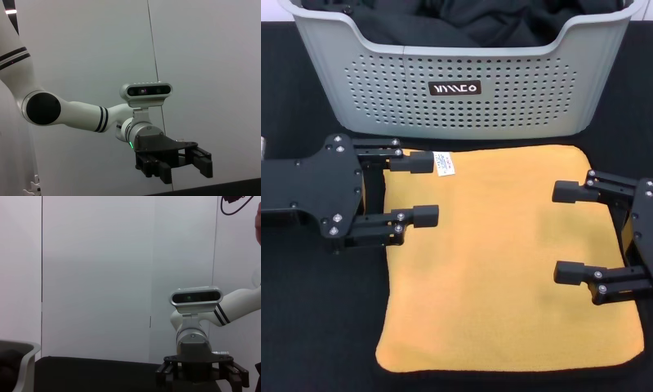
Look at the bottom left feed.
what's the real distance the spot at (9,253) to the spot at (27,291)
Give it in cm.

13.2 centimeters

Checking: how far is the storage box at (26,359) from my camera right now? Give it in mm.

306 millimeters

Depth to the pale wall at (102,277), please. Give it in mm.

840 millimeters

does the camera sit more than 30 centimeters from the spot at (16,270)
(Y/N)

Y

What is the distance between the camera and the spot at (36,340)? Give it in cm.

83.1 centimeters

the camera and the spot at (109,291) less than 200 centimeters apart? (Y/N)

Y

